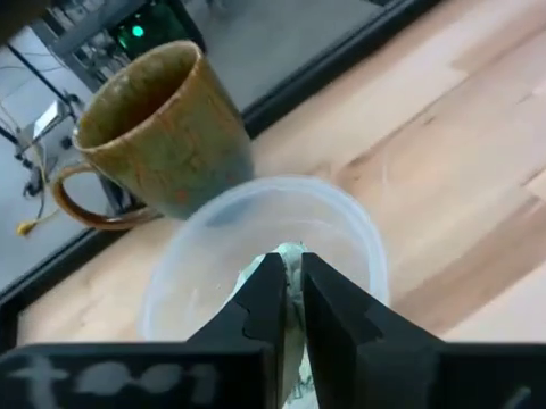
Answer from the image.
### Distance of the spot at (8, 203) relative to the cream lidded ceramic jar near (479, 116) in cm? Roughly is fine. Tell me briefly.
I can't answer that: there isn't a cream lidded ceramic jar in the photo.

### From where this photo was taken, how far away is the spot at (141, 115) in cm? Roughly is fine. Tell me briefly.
Estimated at 28 cm.

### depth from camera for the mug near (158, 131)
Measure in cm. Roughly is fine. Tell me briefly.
About 20 cm.

